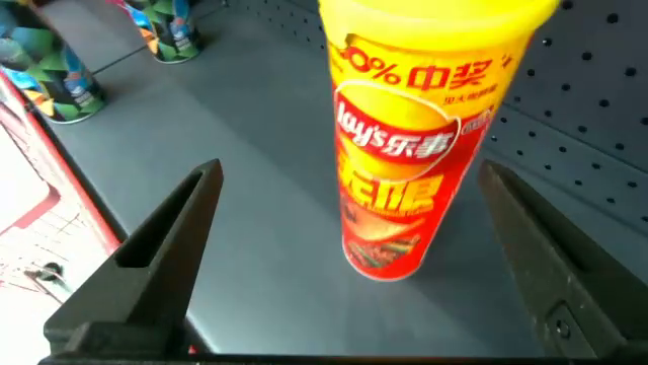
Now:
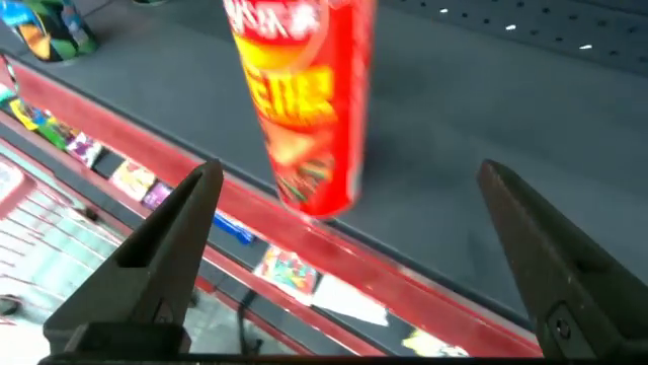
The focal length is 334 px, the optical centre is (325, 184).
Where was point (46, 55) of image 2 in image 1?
[50, 114]
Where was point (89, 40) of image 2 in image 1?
[95, 100]
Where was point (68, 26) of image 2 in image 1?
[71, 91]
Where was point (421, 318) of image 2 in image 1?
out of view
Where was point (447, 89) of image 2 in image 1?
[441, 241]
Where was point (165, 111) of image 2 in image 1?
[132, 201]
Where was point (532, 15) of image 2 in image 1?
[577, 165]
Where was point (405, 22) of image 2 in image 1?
hidden
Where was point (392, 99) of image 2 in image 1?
hidden
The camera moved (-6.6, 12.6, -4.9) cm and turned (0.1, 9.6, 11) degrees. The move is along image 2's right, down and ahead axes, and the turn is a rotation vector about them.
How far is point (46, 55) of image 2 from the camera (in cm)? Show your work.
Same point in image 1: (50, 114)
Lens distortion: small
Without the rotation = (50, 114) rotated by (-0.1, -9.6, -11) degrees = (-70, 171)
Disparity in x = -70 − 46 = -116 px
Pixels from centre = -70 − 325 = -395 px
Depth = (focal length × move right − pixels from centre × move ahead) / disparity = (334 × (-6.6) − (-395) × (-4.9)) / (-116) = (-2204.4 − 1935.5) / (-116) = -4139.9 / (-116) = 35.7 cm
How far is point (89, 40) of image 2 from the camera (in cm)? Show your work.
Same point in image 1: (95, 100)
Lens distortion: small
Without the rotation = (95, 100) rotated by (-0.1, -9.6, -11) degrees = (-13, 146)
Disparity in y = 146 − 40 = 106 px
Pixels from centre = 146 − 184 = -38 px
Depth = (focal length × move down − pixels from centre × move ahead) / disparity = (334 × 12.6 − (-38) × (-4.9)) / 106 = (4208.4 − 186.2) / 106 = 4022.2 / 106 = 37.9 cm
